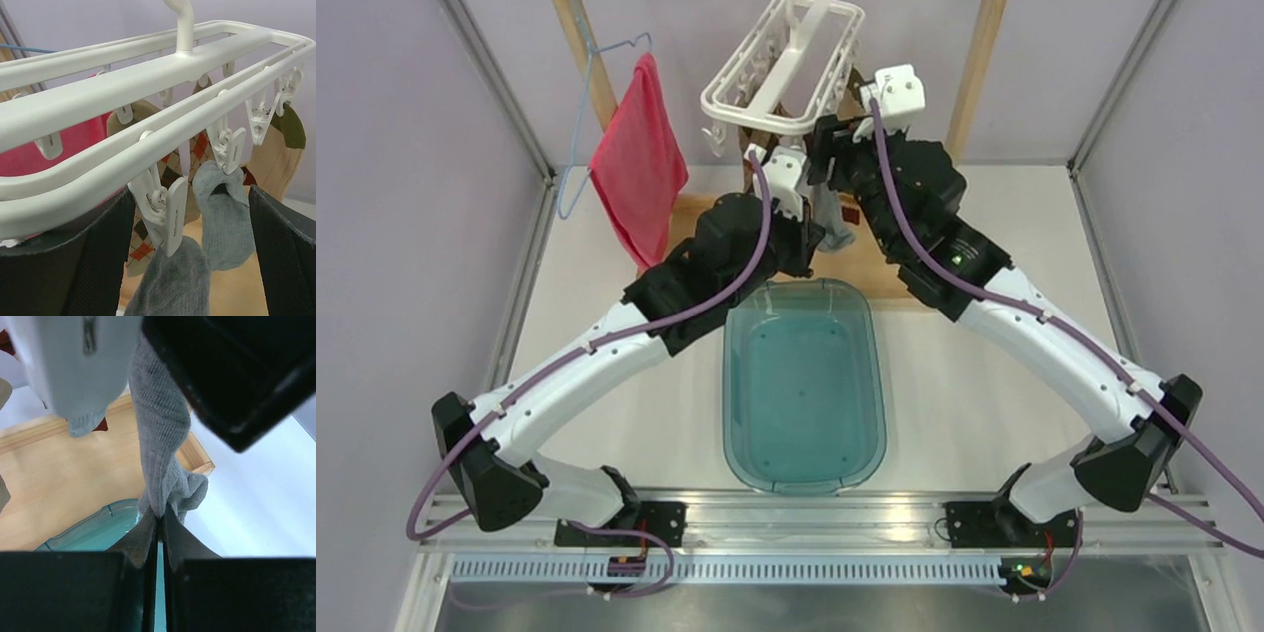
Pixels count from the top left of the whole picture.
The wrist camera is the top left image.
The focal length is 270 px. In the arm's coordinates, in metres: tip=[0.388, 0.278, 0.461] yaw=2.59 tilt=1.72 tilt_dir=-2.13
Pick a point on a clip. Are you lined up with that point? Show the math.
Clip: pixel (170, 211)
Going straight down, the gripper lands at: (190, 190)
Offset right in the image ≈ -0.011 m
Offset up in the image ≈ -0.011 m
Image right, in the arm's axes = (cos(yaw), sin(yaw)) = (cos(2.59), sin(2.59)) = (-0.852, 0.524)
Image up, in the arm's axes = (-sin(yaw), cos(yaw)) = (-0.524, -0.852)
Move = offset right × image right + offset up × image up = -0.011 × (-0.852, 0.524) + (-0.011) × (-0.524, -0.852) = (0.015, 0.004) m
New position = tip + move = (0.388, 0.278) + (0.015, 0.004) = (0.403, 0.282) m
Length of the move = √(0.015² + 0.004²) = 0.016 m
Lined up (within 0.02 m)? 0.016 < 0.02, so yes
